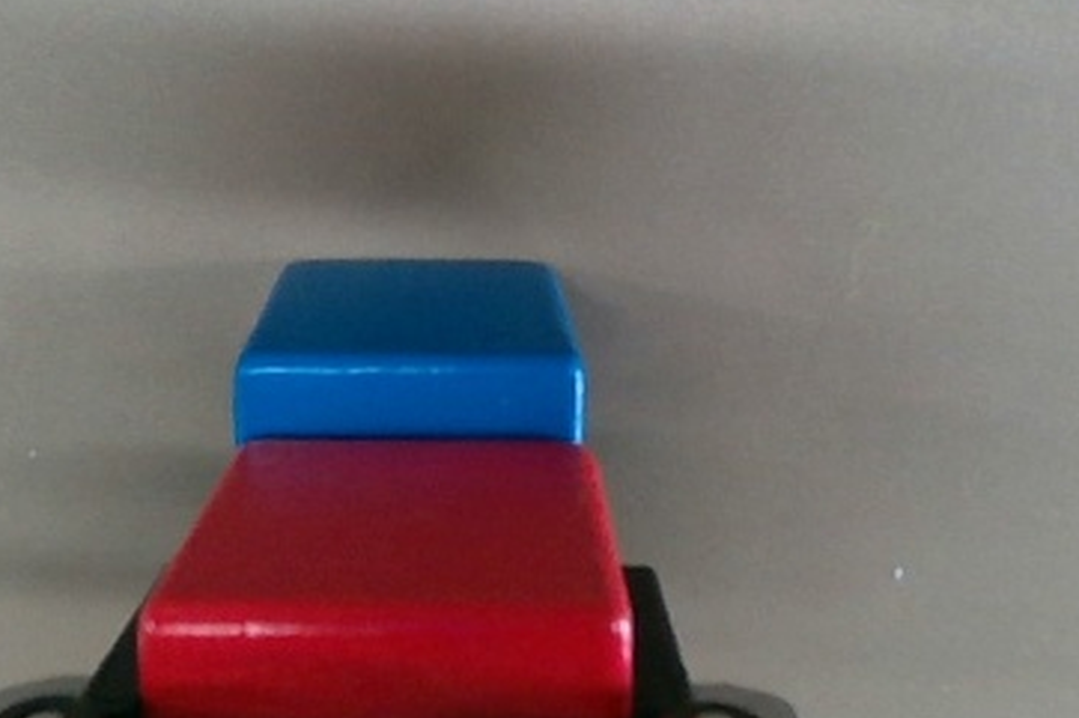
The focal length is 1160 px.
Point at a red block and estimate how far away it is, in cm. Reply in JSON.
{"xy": [388, 621], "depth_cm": 11.9}
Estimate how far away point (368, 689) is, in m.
0.118
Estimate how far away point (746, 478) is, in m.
0.219
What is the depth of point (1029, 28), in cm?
20.0
